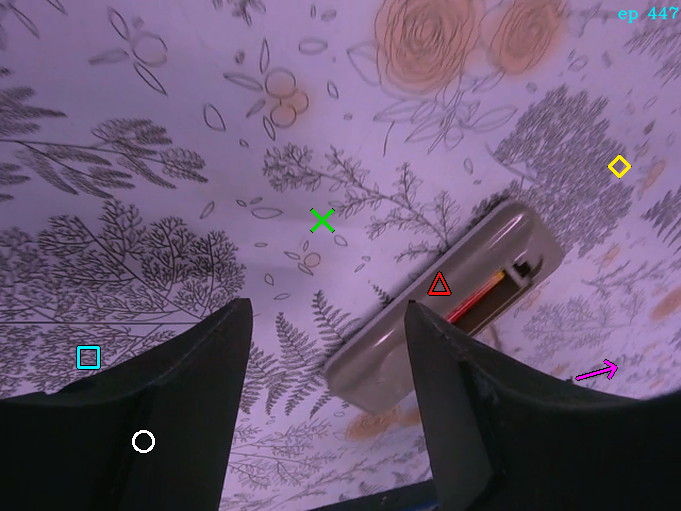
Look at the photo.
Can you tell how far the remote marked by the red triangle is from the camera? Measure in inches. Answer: The remote marked by the red triangle sits 7.6 inches from the camera.
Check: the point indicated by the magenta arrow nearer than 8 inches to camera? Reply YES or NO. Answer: NO.
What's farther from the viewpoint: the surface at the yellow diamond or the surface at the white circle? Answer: Looking at the surface at the yellow diamond and the surface at the white circle, the one further back is the surface at the yellow diamond.
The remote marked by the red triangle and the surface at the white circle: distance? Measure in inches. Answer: Taking depth into account, the remote marked by the red triangle and the surface at the white circle are 6.0 inches apart.
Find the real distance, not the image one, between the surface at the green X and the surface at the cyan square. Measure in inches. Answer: The 3D distance between the surface at the green X and the surface at the cyan square comes to 4.1 inches.
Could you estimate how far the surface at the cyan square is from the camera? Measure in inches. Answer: The camera is separated from the surface at the cyan square by 6.3 inches.
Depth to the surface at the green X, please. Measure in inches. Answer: The depth of the surface at the green X is 6.4 inches.
